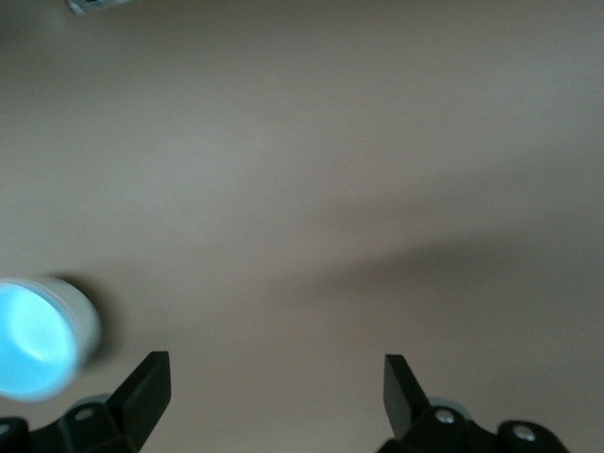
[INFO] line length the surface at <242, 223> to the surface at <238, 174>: 52 mm.
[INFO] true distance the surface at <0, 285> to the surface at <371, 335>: 390 mm.
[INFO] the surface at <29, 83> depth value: 386 mm.
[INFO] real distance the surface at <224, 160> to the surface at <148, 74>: 119 mm.
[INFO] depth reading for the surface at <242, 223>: 393 mm.
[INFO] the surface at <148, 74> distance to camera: 377 mm.
